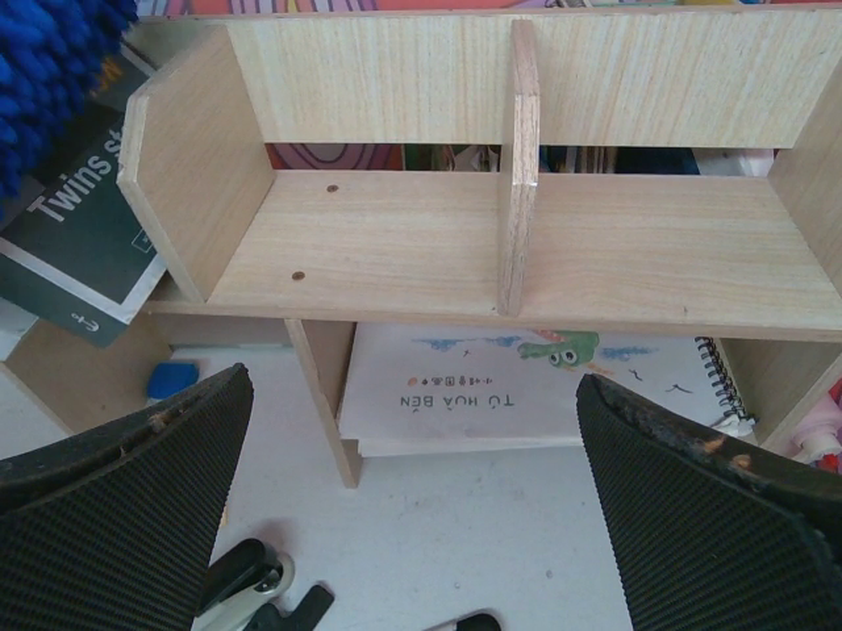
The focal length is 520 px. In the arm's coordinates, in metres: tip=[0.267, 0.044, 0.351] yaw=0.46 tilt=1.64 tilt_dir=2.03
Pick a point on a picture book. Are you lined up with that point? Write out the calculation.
Picture book: at (526, 388)
Where the gripper would land if lowered vertically: (428, 521)
Gap right in the picture ≈ 0.069 m
Gap up in the picture ≈ 0.144 m
Picture right, in the arm's axes = (cos(yaw), sin(yaw)) = (cos(0.46), sin(0.46)) = (0.896, 0.444)
Picture up, in the arm's axes = (-sin(yaw), cos(yaw)) = (-0.444, 0.896)
Move = gap right * picture right + gap up * picture up = 0.069 * (0.896, 0.444) + 0.144 * (-0.444, 0.896) = (-0.002, 0.160) m
Target = tip + move = (0.267, 0.044) + (-0.002, 0.160) = (0.265, 0.204) m
Length of the move = sqrt((-0.002)^2 + 0.160^2) = 0.160 m
Lined up (within 0.02 m)? 0.160 >= 0.02, so no
